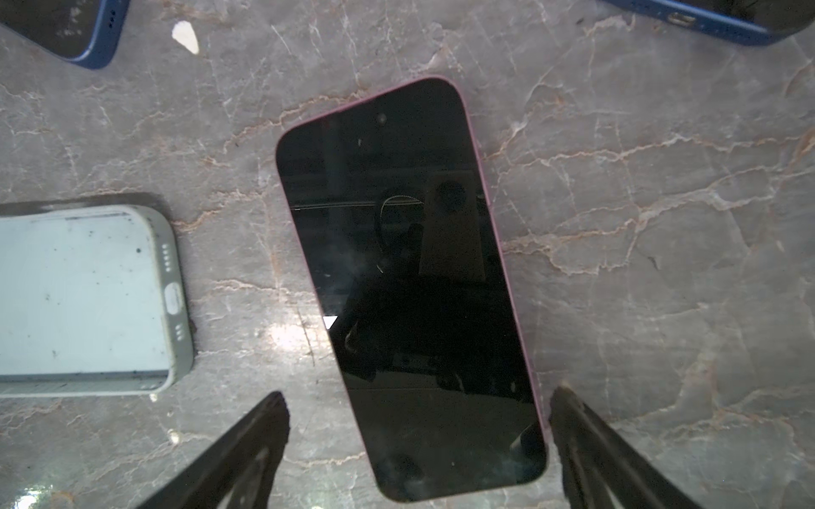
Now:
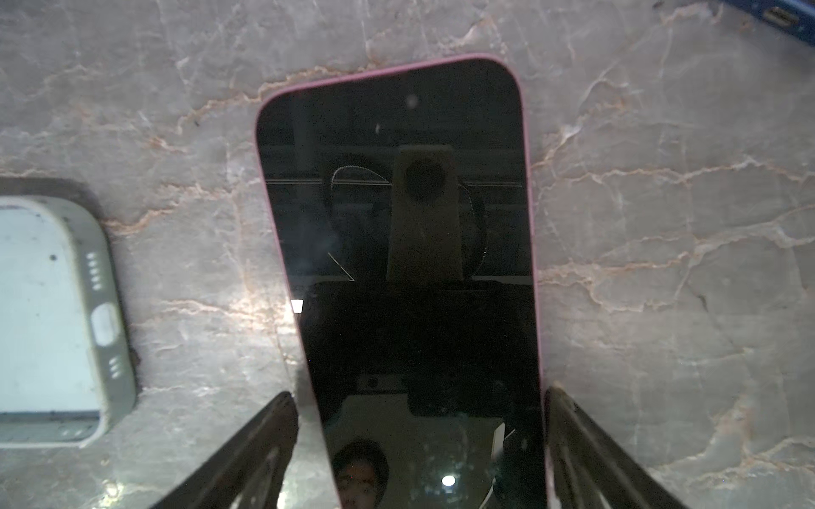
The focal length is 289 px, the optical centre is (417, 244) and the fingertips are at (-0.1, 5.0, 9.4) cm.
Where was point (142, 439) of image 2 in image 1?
[197, 394]
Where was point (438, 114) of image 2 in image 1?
[411, 125]
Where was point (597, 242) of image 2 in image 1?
[551, 215]
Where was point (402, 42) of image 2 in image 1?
[382, 71]
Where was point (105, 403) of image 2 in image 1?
[172, 361]
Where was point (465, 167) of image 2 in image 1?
[437, 164]
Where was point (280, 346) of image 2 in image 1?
[300, 314]
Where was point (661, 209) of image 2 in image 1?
[604, 183]
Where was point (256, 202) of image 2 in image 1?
[279, 200]
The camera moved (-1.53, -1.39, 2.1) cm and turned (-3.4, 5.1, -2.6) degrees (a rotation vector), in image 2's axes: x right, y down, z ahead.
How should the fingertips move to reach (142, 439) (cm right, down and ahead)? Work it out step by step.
Same point in image 1: (197, 394)
Lens distortion: small
Corrected for the turn = (197, 394) rotated by (3.4, -5.1, 2.6) degrees = (154, 372)
Shift in y = 372 − 439 = -67 px
Pixels from centre = 372 − 244 = 128 px
Depth = (focal length × move down − pixels from centre × move ahead) ÷ shift = (289 × (-1.39) − 128 × 2.1) ÷ (-67) = (-401.71 − 268.8) ÷ (-67) = -670.51 ÷ (-67) = 10.0 cm
Right of the camera ≈ -9.6 cm
Down from the camera ≈ 6.4 cm
From the fingertips = (right, down, depth) − fingertips = (-9.6, 6.4, 10.0) − (-0.1, 5.0, 9.4) = (-9.5, 1.4, 0.6) cm
If I closed now, would that point be between the fingertips? no
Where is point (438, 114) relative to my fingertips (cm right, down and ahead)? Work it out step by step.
Same point in image 1: (411, 125)
Lens distortion: small
Corrected for the turn = (411, 125) rotated by (3.4, -5.1, 2.6) degrees = (391, 103)
Shift in x = 391 − 438 = -47 px
Pixels from centre = 391 − 417 = -26 px
Depth = (focal length × move right − pixels from centre × move ahead) ÷ shift = (289 × (-1.53) − (-26) × 2.1) ÷ (-47) = (-442.17 − (-54.6)) ÷ (-47) = -387.57 ÷ (-47) = 8.2 cm
Right of the camera ≈ 0.6 cm
Down from the camera ≈ -3.5 cm
From the fingertips = (right, down, depth) − fingertips = (0.6, -3.5, 8.2) − (-0.1, 5.0, 9.4) = (0.7, -8.5, -1.2) cm
If I closed now, would that point be between the fingertips? no
